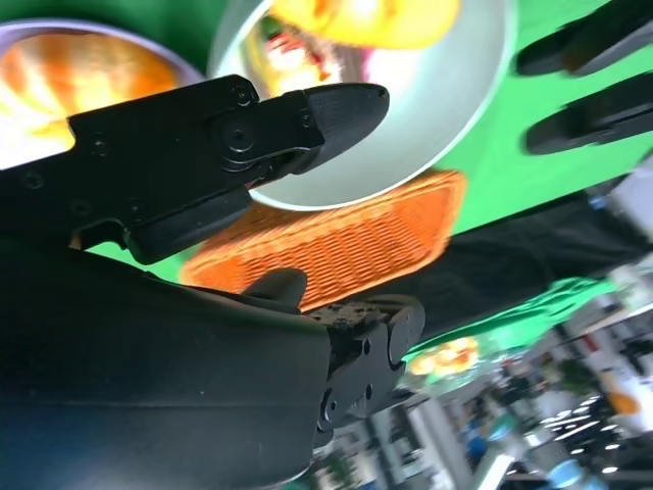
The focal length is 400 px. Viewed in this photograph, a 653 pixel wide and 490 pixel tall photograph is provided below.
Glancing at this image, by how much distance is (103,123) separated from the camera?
0.07 metres

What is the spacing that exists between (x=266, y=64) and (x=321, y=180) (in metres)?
0.10

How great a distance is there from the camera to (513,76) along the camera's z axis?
0.41 metres

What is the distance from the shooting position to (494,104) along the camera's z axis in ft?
1.43

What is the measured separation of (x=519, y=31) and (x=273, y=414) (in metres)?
0.41

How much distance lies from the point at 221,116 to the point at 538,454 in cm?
115.7

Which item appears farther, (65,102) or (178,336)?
(65,102)

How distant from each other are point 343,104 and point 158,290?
0.202 ft

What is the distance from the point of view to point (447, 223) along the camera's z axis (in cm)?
50.7

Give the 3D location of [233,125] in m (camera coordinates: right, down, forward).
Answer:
(-0.020, -0.024, 0.080)

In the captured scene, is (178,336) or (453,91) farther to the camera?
(453,91)

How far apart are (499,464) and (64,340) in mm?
1435

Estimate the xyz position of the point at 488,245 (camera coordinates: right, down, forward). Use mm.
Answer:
(390, 3, 979)

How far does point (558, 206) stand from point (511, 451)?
2.407 ft

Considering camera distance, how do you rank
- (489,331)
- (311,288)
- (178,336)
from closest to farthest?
(178,336) < (311,288) < (489,331)

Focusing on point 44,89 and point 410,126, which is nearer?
point 44,89

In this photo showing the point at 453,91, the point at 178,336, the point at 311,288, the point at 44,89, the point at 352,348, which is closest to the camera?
the point at 178,336

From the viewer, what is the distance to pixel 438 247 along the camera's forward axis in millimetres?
533

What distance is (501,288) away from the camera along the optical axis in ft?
3.00

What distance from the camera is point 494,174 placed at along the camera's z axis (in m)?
0.56

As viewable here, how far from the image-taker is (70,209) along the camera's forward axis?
0.06 meters

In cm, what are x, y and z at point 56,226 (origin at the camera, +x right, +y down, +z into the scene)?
(-4.4, -0.3, 6.2)

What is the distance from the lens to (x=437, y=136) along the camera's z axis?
33.2cm
